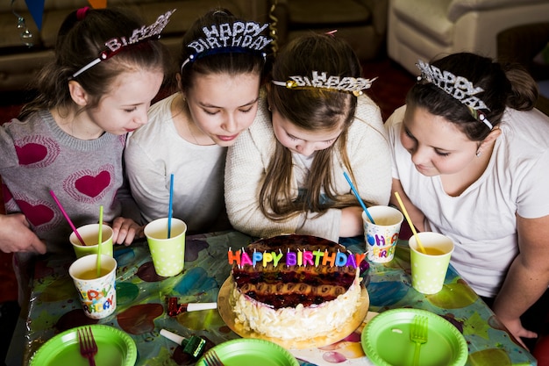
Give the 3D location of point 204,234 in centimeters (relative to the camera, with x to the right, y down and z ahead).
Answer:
(-19, 14, 165)

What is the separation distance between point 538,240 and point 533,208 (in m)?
0.10

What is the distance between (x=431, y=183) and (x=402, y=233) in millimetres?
231

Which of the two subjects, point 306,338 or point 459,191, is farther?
point 459,191

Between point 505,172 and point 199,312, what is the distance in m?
0.92

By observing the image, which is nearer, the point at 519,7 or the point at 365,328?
the point at 365,328

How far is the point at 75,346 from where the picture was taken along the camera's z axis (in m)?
1.25

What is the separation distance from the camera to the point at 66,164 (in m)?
1.70

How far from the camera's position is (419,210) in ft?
6.25

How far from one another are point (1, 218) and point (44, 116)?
0.99ft

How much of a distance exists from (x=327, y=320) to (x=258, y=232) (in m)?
0.44

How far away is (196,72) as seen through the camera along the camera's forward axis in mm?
1610

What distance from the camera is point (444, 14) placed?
14.4 ft

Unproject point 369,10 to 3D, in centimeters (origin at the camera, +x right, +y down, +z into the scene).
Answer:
(85, -154, 529)

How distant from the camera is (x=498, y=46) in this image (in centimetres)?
319

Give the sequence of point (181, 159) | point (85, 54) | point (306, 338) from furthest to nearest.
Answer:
point (181, 159), point (85, 54), point (306, 338)

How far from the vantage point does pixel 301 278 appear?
1.35 meters

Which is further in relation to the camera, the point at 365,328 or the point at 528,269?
the point at 528,269

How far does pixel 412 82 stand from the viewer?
15.8 feet

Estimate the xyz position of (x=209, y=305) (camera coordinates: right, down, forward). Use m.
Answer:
(-0.15, 0.28, 1.35)

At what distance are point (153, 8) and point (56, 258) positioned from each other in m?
3.70

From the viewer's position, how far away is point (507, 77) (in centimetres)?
164

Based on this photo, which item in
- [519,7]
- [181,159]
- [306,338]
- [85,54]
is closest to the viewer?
[306,338]
